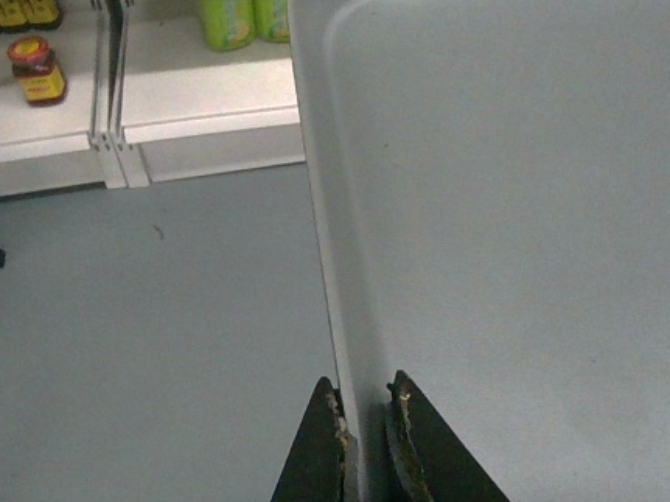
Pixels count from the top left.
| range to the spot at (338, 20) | 15 cm. |
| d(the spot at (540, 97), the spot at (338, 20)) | 5 cm. |
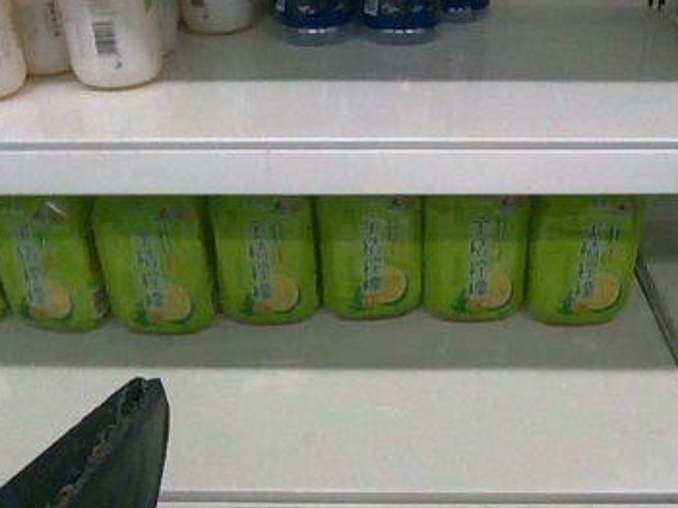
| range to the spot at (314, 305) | 76 cm. |
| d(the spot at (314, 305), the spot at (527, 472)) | 26 cm. |
